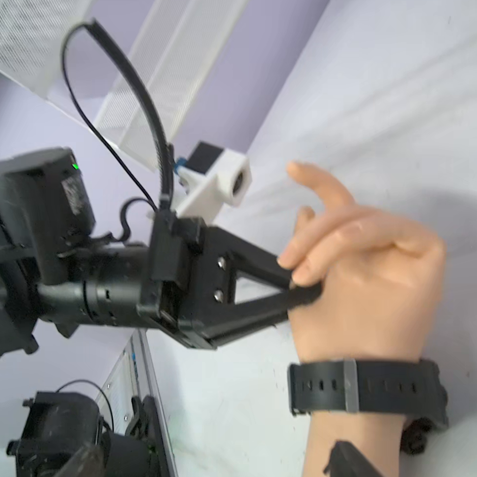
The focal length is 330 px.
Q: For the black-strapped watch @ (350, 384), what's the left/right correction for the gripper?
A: right 65 mm
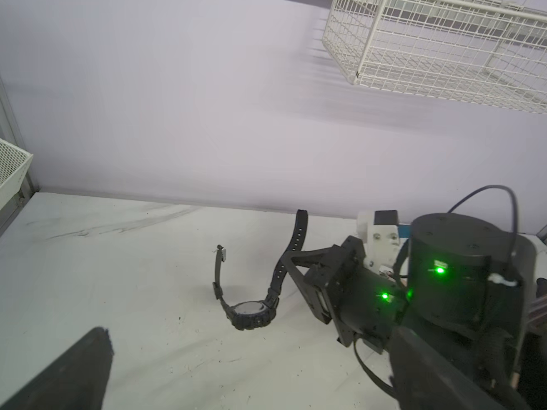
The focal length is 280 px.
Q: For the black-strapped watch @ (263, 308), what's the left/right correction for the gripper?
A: right 13 mm
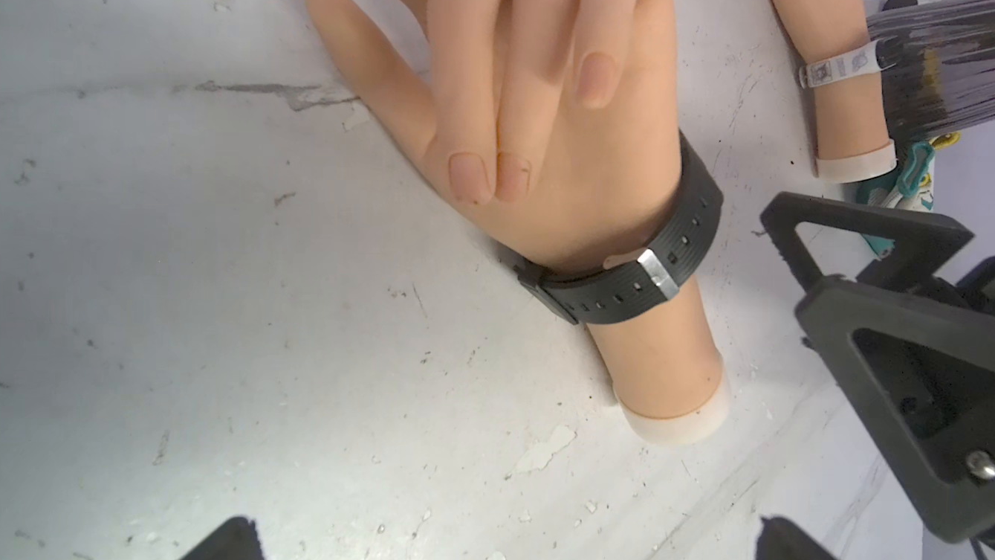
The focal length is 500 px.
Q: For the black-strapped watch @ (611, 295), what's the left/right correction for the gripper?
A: right 34 mm
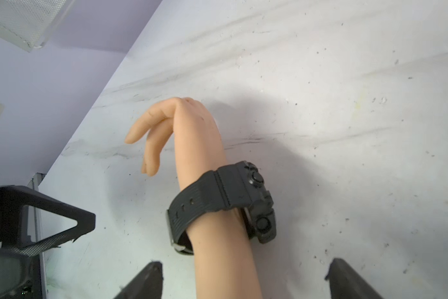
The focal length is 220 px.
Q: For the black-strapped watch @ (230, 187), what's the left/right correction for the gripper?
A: left 9 mm
